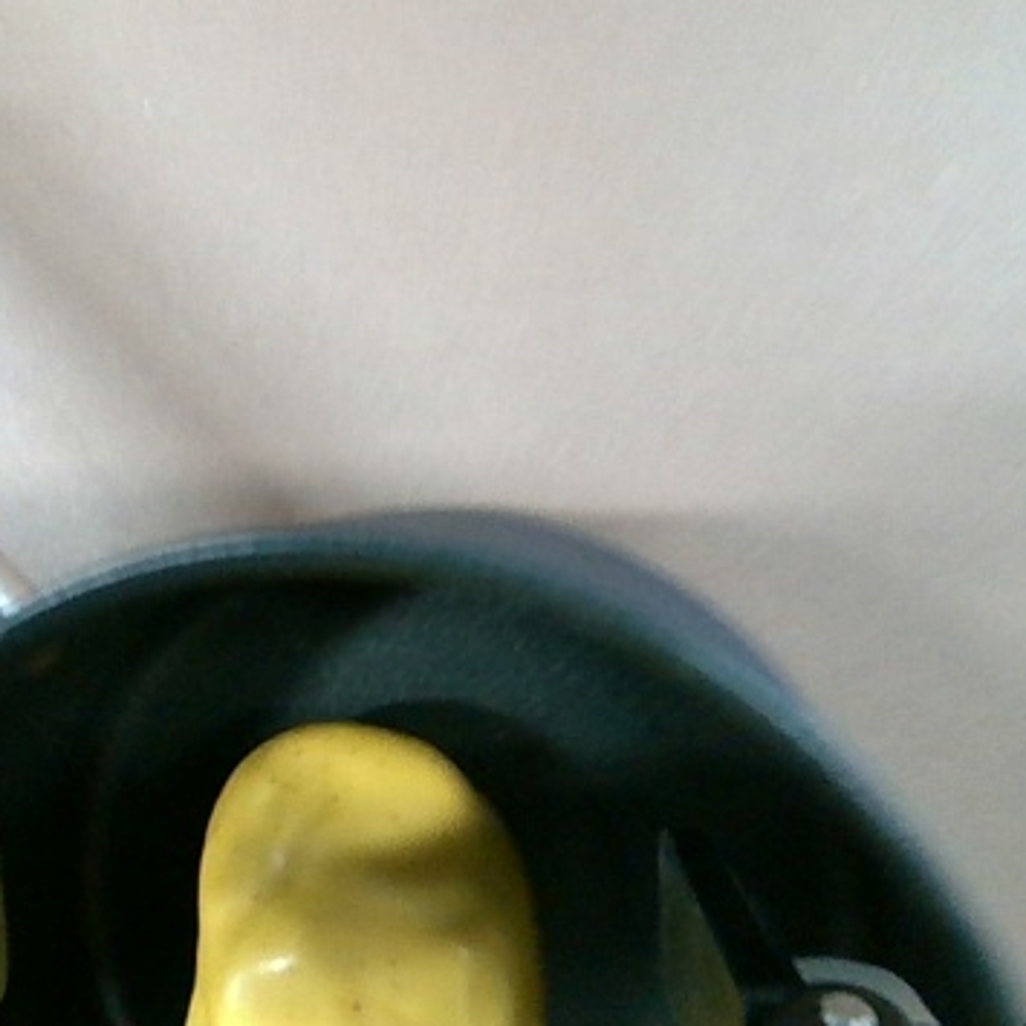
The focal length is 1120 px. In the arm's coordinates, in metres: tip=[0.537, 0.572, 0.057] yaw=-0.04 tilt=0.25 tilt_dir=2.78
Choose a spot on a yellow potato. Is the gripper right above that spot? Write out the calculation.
Yellow potato: pixel (371, 1001)
Spot straight below the gripper: (337, 844)
Gap right in the image ≈ 0.007 m
Gap up in the image ≈ -0.019 m
Image right, in the arm's axes = (cos(yaw), sin(yaw)) = (cos(-0.04), sin(-0.04)) = (0.999, -0.040)
Image up, in the arm's axes = (-sin(yaw), cos(yaw)) = (0.040, 0.999)
Move = gap right × image right + gap up × image up = 0.007 × (0.999, -0.040) + (-0.019) × (0.040, 0.999) = (0.006, -0.019) m
New position = tip + move = (0.537, 0.572) + (0.006, -0.019) = (0.543, 0.553) m
Length of the move = √(0.006² + (-0.019)²) = 0.01992 m
Lined up (within 0.02 m)? 0.01992 < 0.02, so yes
